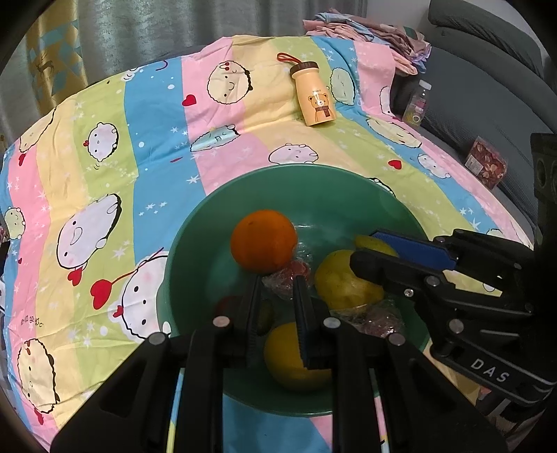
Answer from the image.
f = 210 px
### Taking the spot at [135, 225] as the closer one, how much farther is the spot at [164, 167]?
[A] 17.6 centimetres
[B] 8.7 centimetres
B

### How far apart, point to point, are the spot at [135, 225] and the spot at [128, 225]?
1.5 centimetres.

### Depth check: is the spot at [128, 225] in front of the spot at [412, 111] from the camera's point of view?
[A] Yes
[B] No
A

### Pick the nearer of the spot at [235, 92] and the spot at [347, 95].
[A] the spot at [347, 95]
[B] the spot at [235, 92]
B

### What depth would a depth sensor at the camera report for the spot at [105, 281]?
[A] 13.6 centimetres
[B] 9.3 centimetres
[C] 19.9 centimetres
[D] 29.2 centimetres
C

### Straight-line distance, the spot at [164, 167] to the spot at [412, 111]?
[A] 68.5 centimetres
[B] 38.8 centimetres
A

